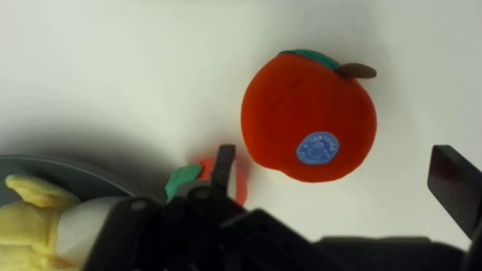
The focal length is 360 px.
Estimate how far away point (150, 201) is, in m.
0.110
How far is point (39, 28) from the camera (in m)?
0.249
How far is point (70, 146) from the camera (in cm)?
27.8
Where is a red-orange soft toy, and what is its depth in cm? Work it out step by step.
Pixel: (307, 111)
Edge pixels: (244, 98), (374, 134)
Size in pixels = sqrt((374 - 244)^2 + (134 - 98)^2) = 135 px
Real size ≈ 7.8 cm
Depth = focal length * real size / size in pixels = 360 * 7.8 / 135 = 20.8 cm
